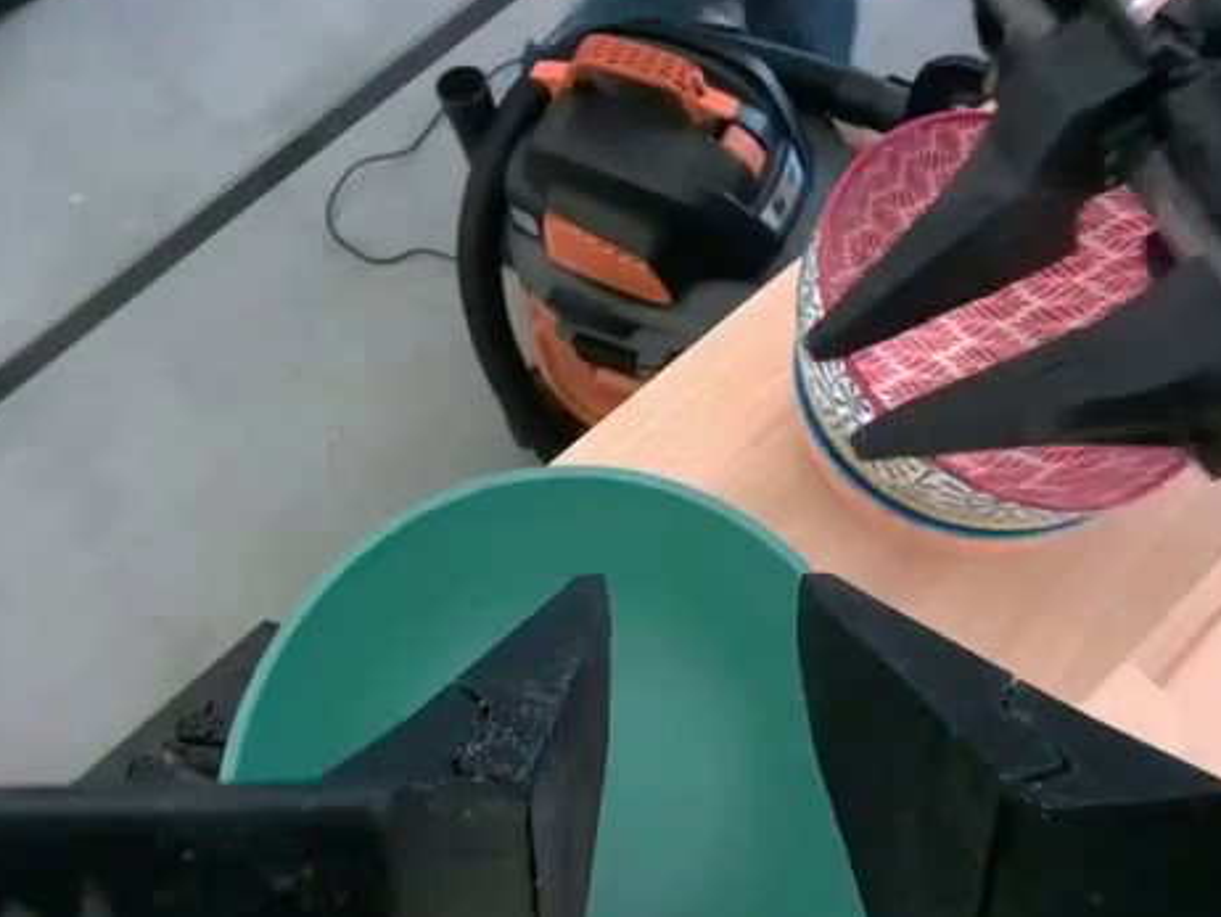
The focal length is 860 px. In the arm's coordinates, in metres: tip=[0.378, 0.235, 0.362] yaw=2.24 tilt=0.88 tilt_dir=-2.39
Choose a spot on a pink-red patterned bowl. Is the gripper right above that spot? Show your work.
Pink-red patterned bowl: at (984, 495)
Spot straight below the gripper: (717, 798)
Offset right in the image ≈ 0.078 m
Offset up in the image ≈ 0.074 m
Image right, in the arm's axes = (cos(yaw), sin(yaw)) = (cos(2.24), sin(2.24)) = (-0.620, 0.784)
Image up, in the arm's axes = (-sin(yaw), cos(yaw)) = (-0.784, -0.620)
Move = offset right × image right + offset up × image up = 0.078 × (-0.620, 0.784) + 0.074 × (-0.784, -0.620) = (-0.106, 0.015) m
Goal = tip + move = (0.378, 0.235) + (-0.106, 0.015) = (0.272, 0.250) m
Distance to move = √((-0.106)² + 0.015²) = 0.107 m
Lined up (within 0.02 m)? 0.107 ≥ 0.02, so no
